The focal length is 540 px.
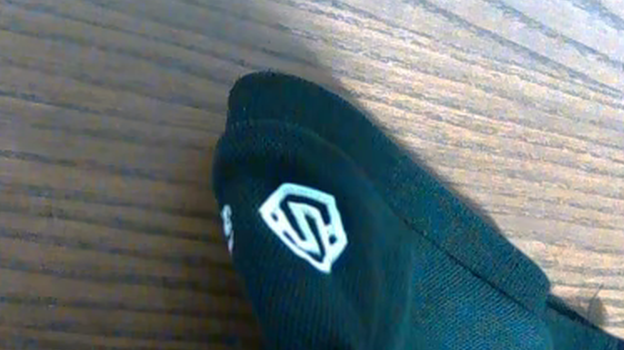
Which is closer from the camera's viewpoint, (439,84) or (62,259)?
(62,259)

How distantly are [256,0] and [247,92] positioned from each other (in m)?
0.026

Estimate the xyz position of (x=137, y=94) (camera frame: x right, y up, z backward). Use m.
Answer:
(-0.038, 0.018, -0.124)

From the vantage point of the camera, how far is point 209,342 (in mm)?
122

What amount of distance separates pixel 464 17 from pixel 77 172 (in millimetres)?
117

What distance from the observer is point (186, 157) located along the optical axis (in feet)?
0.413

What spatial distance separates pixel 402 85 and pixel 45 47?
88mm

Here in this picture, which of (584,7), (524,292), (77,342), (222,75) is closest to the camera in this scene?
(77,342)

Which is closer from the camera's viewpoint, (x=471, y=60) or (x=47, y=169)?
(x=47, y=169)

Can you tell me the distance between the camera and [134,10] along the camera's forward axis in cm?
12.6

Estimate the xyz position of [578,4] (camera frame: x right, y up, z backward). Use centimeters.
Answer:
(9.2, 5.9, -18.8)

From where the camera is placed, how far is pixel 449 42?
0.533 ft

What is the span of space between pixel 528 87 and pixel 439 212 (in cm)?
5.8

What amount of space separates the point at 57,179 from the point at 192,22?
47 mm

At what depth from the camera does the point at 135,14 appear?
4.95 inches

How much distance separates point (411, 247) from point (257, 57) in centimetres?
6.3

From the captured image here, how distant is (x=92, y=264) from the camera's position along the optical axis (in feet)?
0.376

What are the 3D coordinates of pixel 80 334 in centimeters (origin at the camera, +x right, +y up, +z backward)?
(-4.8, -3.3, -11.2)

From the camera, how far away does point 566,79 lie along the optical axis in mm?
182

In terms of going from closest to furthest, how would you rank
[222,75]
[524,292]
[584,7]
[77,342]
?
1. [77,342]
2. [222,75]
3. [524,292]
4. [584,7]

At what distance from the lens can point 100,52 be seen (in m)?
0.122

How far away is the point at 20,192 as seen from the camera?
0.111 m

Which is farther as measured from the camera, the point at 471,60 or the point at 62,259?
the point at 471,60
